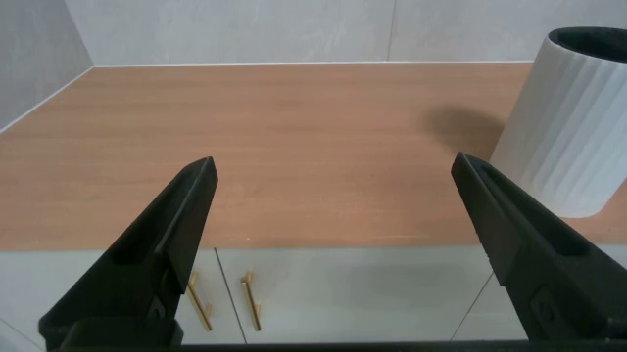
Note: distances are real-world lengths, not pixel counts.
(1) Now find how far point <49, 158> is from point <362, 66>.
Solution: 654 mm
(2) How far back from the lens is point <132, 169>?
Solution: 466 mm
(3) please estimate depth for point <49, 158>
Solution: 490 mm
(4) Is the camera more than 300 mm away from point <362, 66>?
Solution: Yes
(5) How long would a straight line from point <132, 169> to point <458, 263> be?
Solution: 476 mm
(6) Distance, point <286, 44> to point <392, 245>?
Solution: 597 mm
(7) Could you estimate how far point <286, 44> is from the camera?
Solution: 780 mm
